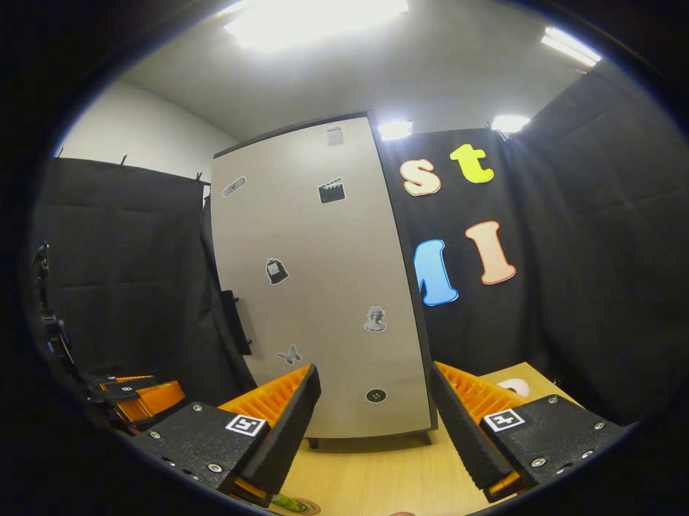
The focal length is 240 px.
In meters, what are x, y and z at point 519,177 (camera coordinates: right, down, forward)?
(0.776, -0.430, 0.758)

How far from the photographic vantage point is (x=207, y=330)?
0.82 meters

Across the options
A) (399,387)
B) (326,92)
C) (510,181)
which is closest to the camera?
(399,387)

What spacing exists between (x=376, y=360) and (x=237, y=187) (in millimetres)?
363

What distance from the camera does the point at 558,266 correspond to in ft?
1.96

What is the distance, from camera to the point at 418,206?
0.90 meters

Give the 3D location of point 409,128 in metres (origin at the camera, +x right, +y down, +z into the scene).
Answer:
(0.623, -1.529, 1.954)

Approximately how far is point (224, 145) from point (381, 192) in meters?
1.97

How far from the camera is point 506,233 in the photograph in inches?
30.43

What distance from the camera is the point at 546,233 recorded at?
654 millimetres

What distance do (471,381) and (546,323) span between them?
95.5cm

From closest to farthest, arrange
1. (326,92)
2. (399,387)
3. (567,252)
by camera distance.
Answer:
(399,387)
(567,252)
(326,92)

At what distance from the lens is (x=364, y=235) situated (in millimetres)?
291

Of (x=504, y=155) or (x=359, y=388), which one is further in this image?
(x=504, y=155)

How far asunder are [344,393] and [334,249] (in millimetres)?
246

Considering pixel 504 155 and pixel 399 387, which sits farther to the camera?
pixel 504 155

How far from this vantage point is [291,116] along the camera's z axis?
65.35 inches

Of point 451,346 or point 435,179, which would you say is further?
point 435,179

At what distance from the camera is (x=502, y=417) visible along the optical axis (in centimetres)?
5.3

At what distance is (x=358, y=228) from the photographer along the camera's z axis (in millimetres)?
292

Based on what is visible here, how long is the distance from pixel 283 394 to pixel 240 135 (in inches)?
92.03

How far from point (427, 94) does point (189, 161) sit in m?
2.05

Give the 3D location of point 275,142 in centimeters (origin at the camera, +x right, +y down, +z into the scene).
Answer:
(-11.7, -21.0, 31.7)
